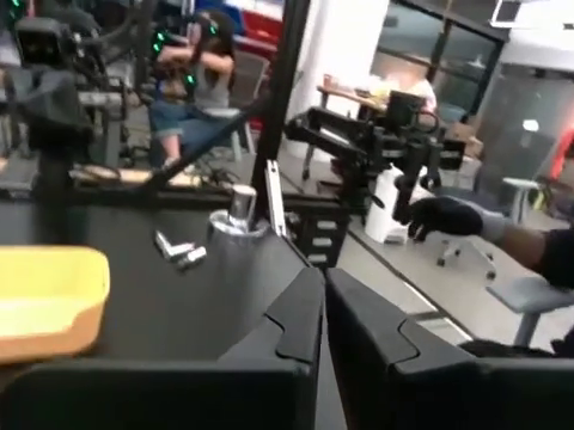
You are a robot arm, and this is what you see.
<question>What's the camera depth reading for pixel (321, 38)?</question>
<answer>Along the camera's viewing axis, pixel (321, 38) is 345.6 centimeters out.</answer>
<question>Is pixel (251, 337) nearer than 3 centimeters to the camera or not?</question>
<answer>No</answer>
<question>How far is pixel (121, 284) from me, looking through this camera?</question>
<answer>Seen from the camera, pixel (121, 284) lies at a depth of 51.3 centimeters.</answer>
